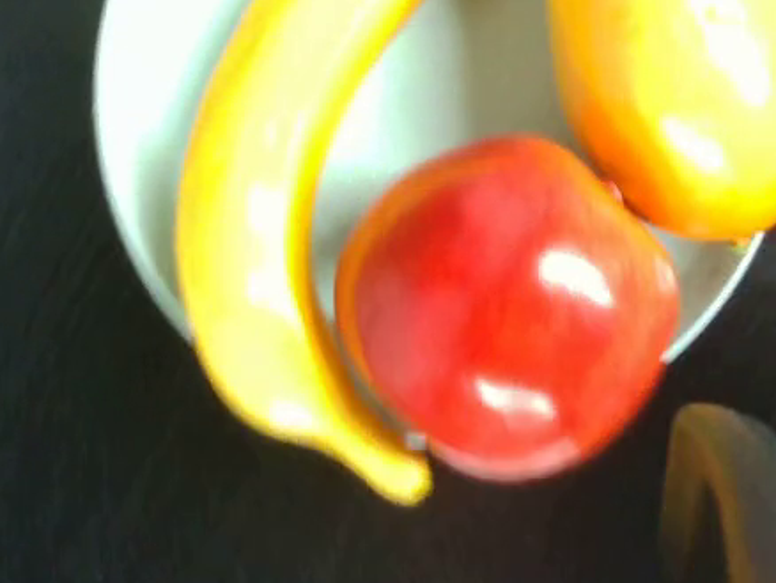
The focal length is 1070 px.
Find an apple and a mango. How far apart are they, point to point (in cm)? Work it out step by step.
Apple: pixel (505, 307), depth ~ 23.4 cm
Mango: pixel (674, 23), depth ~ 23.6 cm
Offset across the image ~ 7.2 cm
Depth offset = 23.6 - 23.4 = 0.2 cm
Straight-line distance = sqrt(offset across the image**2 + depth offset**2) = sqrt(7.2**2 + 0.2**2) = 7.2 cm
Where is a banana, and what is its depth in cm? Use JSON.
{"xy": [275, 181], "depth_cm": 27.4}
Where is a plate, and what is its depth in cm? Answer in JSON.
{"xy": [144, 23], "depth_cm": 28.9}
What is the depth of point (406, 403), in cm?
25.3
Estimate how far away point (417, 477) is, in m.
0.273
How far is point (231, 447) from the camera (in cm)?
31.2
